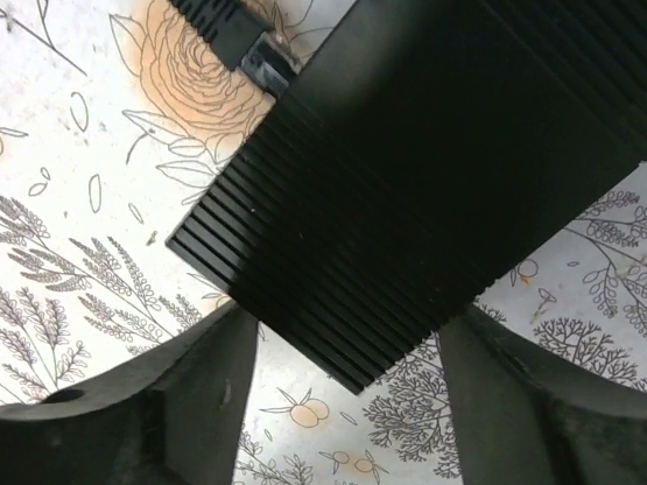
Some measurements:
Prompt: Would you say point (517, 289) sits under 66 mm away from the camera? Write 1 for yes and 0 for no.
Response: 0

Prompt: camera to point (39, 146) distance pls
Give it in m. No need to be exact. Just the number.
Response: 0.15

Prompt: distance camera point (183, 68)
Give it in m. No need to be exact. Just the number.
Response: 0.14

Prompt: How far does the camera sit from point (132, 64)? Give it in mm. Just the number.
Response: 138

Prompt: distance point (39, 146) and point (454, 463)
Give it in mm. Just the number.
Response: 172

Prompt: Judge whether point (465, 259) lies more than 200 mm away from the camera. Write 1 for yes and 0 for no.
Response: 0

